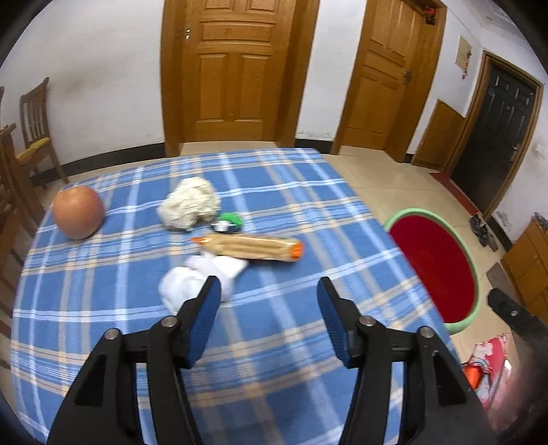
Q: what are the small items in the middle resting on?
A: they're on a table covered with a blue and white checked cloth.
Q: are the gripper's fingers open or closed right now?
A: open
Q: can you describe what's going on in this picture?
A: a black gripper is reaching over a table covered with a blue and white checked cloth, with a handful of small items on it, including some crumpled white ones and a brown round one. a round tub with a red inside and a green rim sits off to the right. behind the table there are wooden doors, a chair and a tiled floor.
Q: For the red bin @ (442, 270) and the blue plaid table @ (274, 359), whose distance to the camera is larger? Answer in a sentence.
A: Depth comparison of the red bin @ (442, 270) and the blue plaid table @ (274, 359): the farther is the red bin.
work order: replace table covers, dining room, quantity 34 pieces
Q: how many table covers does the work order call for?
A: 34 pieces
